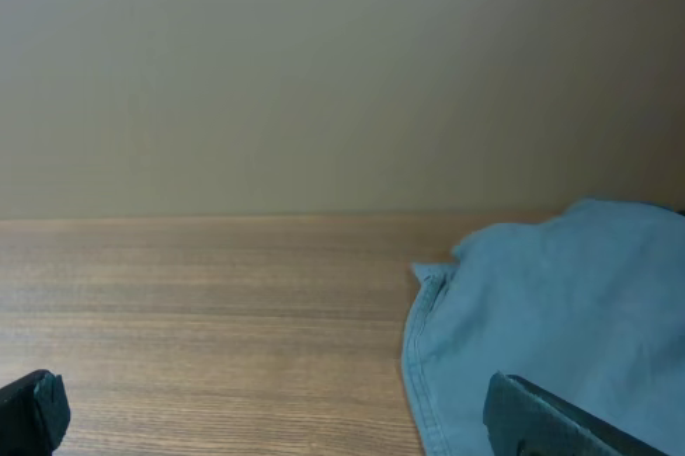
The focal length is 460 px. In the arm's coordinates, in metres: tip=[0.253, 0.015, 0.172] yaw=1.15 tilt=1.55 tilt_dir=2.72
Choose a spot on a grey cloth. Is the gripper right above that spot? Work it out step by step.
Grey cloth: pixel (579, 303)
Spot straight below the gripper: below the image
Gap right in the image: about 0.225 m
Gap up in the image: about 0.218 m
Image right, in the arm's axes = (cos(yaw), sin(yaw)) = (cos(1.15), sin(1.15)) = (0.408, 0.913)
Image up, in the arm's axes = (-sin(yaw), cos(yaw)) = (-0.913, 0.408)
Move = gap right * image right + gap up * image up = 0.225 * (0.408, 0.913) + 0.218 * (-0.913, 0.408) = (-0.107, 0.294) m
New position = tip + move = (0.253, 0.015) + (-0.107, 0.294) = (0.146, 0.309) m
Distance to move = sqrt((-0.107)^2 + 0.294^2) = 0.313 m
Lined up (within 0.02 m)? 0.313 >= 0.02, so no
